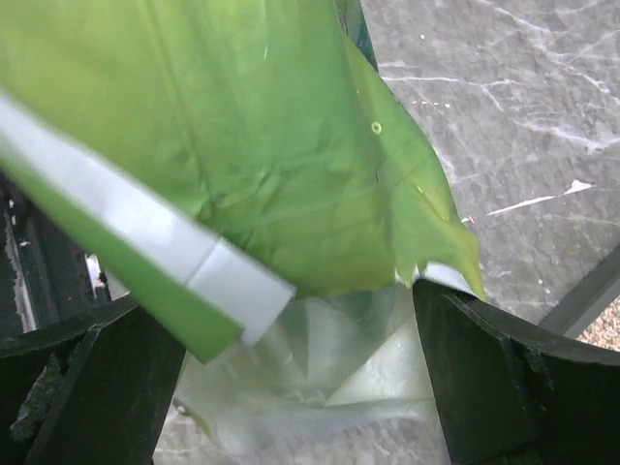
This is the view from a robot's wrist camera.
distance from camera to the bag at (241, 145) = 8.7 cm
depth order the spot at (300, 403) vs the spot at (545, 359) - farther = the spot at (300, 403)
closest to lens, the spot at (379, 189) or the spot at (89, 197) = the spot at (89, 197)
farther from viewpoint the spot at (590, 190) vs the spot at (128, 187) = the spot at (590, 190)
